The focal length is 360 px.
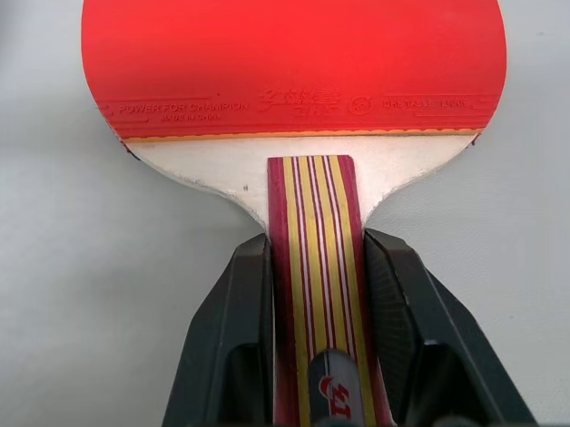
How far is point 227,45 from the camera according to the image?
10.5cm

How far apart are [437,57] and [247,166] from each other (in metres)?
0.068

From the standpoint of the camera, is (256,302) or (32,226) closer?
(256,302)

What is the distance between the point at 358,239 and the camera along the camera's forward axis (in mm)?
90

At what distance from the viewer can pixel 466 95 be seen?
113mm

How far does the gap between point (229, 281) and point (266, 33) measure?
0.077 m

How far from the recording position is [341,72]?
0.108 metres

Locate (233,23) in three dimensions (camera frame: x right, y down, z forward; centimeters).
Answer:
(-1.5, -5.7, 10.6)

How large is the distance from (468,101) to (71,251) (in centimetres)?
13.4

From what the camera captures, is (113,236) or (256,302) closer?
(256,302)

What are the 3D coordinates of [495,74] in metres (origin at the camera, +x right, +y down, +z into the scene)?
(0.068, -0.045, 0.115)

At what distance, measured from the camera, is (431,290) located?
67mm

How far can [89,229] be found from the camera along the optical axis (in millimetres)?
113

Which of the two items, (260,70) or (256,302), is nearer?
(256,302)

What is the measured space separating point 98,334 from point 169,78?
0.077 meters

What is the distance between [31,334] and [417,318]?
0.346 ft

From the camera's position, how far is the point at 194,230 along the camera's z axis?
0.116 meters

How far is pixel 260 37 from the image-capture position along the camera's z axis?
0.106m

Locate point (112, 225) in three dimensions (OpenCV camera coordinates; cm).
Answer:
(-5.6, 0.4, 11.4)

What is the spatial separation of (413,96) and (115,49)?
0.292 ft

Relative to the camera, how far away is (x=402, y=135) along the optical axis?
109 millimetres
